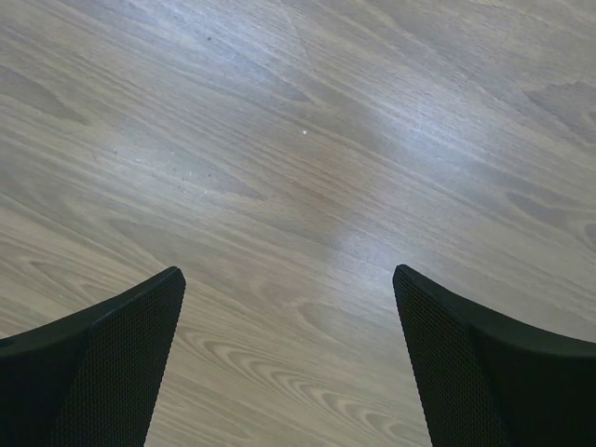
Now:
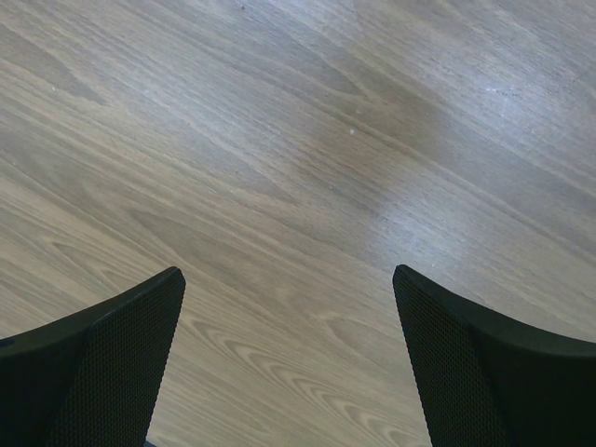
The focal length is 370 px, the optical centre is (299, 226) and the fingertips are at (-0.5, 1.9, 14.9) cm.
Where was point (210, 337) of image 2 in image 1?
[190, 341]
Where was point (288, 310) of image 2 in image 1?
[262, 301]
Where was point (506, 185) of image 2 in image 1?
[431, 166]
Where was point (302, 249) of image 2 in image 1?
[270, 240]
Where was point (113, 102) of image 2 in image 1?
[96, 122]
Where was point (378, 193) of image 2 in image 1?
[331, 182]
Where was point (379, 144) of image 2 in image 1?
[327, 141]
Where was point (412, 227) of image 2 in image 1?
[361, 210]
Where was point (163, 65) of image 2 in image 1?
[142, 87]
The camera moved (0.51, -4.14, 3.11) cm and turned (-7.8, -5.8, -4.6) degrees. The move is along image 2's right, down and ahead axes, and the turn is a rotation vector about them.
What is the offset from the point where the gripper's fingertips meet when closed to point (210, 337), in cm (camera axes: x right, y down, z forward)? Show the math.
In image 1: (190, 341)
Lens distortion: small
With the camera's turn undone = (190, 341) rotated by (7.8, 5.8, 4.6) degrees = (226, 279)
Parallax in y = 279 - 337 = -58 px
Pixels from centre = 279 - 226 = 53 px
Depth = (focal length * move down - pixels from centre * move ahead) / parallax = (370 * (-4.14) - 53 * 3.11) / (-58) = (-1531.8 - 164.83) / (-58) = -1696.63 / (-58) = 29.3 cm
Right of the camera = (x - centre x) * depth / focal length = (210 - 299) * 29.3 / 370 = -7.0 cm
Down from the camera = (y - centre y) * depth / focal length = (337 - 226) * 29.3 / 370 = 8.8 cm
From the fingertips = (right, down, depth) - fingertips = (-7.0, 8.8, 29.3) - (-0.5, 1.9, 14.9) = (-6.5, 6.9, 14.4) cm
Between the fingers? no
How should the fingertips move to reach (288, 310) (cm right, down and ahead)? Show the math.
In image 1: (262, 301)
Lens distortion: small
With the camera's turn undone = (262, 301) rotated by (7.8, 5.8, 4.6) degrees = (296, 248)
Parallax in y = 248 - 310 = -62 px
Pixels from centre = 248 - 226 = 22 px
Depth = (focal length * move down - pixels from centre * move ahead) / parallax = (370 * (-4.14) - 22 * 3.11) / (-62) = (-1531.8 - 68.42) / (-62) = -1600.22 / (-62) = 25.8 cm
Right of the camera = (x - centre x) * depth / focal length = (288 - 299) * 25.8 / 370 = -0.8 cm
Down from the camera = (y - centre y) * depth / focal length = (310 - 226) * 25.8 / 370 = 5.9 cm
From the fingertips = (right, down, depth) - fingertips = (-0.8, 5.9, 25.8) - (-0.5, 1.9, 14.9) = (-0.3, 4.0, 10.9) cm
Between the fingers? no
